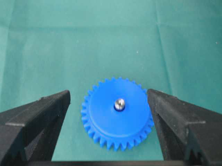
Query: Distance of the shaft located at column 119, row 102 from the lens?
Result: I'd say 26.5 cm.
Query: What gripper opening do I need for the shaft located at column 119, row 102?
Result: That'd be about 1.2 cm.
